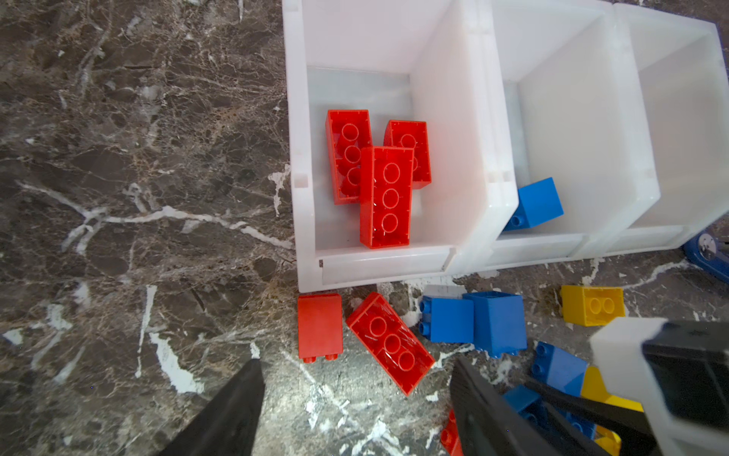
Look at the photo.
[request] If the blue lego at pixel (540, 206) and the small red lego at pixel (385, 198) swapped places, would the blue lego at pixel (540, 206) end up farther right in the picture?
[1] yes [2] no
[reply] 2
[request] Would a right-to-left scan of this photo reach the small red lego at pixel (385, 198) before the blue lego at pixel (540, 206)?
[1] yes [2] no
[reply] 2
